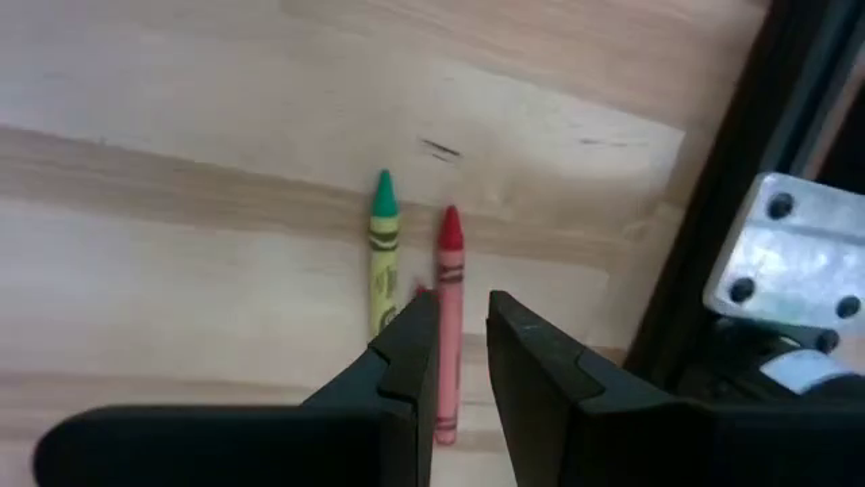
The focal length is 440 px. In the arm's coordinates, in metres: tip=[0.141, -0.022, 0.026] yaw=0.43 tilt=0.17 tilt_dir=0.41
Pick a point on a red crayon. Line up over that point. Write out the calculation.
Red crayon: pixel (452, 250)
Going straight down, the gripper lands at: (441, 257)
Gap right in the image: about 0.004 m
Gap up in the image: about 0.001 m
Image right, in the arm's axes = (cos(yaw), sin(yaw)) = (cos(0.43), sin(0.43)) = (0.909, 0.417)
Image up, in the arm's axes = (-sin(yaw), cos(yaw)) = (-0.417, 0.909)
Move = gap right * image right + gap up * image up = 0.004 * (0.909, 0.417) + 0.001 * (-0.417, 0.909) = (0.003, 0.003) m
Target = tip + move = (0.141, -0.022) + (0.003, 0.003) = (0.144, -0.019) m
Distance to move = sqrt(0.003^2 + 0.003^2) = 0.004 m
Lined up before moving (within 0.02 m)? 0.004 < 0.02, so yes
